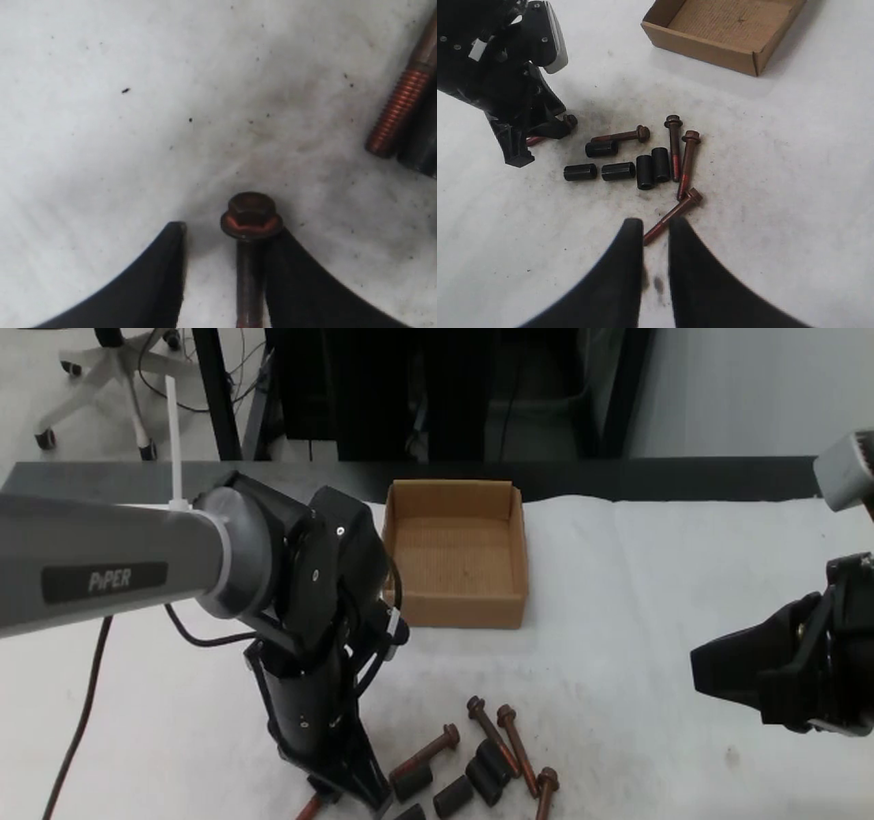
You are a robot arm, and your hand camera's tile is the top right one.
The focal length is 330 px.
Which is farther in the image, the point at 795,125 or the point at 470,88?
the point at 795,125

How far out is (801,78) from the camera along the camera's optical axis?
347 millimetres

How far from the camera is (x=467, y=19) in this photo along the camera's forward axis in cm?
25.4

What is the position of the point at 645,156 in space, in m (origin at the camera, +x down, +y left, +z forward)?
(0.009, 0.011, 0.351)

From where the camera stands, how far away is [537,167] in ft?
1.361

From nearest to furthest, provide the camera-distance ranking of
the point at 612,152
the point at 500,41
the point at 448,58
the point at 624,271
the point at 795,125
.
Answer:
the point at 624,271
the point at 448,58
the point at 500,41
the point at 795,125
the point at 612,152

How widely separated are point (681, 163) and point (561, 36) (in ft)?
0.547

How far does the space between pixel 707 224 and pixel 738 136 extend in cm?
9.4

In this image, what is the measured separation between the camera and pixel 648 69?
42.3 cm

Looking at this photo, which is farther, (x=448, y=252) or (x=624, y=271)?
(x=448, y=252)

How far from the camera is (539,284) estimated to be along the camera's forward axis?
0.345 m

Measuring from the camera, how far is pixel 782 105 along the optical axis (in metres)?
0.341

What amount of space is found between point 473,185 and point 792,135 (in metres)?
0.390

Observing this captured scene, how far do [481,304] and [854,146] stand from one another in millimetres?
403

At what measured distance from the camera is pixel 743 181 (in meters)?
0.320

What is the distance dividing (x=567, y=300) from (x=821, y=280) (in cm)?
25.6

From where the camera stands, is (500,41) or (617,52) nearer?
(500,41)

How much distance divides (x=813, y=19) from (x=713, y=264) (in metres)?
0.372

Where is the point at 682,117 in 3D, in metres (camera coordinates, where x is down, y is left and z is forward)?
(-0.034, -0.031, 0.374)

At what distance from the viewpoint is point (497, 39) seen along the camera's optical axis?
28.9cm

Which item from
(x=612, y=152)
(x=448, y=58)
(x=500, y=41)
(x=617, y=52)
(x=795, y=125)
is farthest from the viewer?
(x=617, y=52)

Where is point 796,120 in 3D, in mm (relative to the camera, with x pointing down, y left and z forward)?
(-27, -138, 329)

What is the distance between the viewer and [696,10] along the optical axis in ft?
1.435
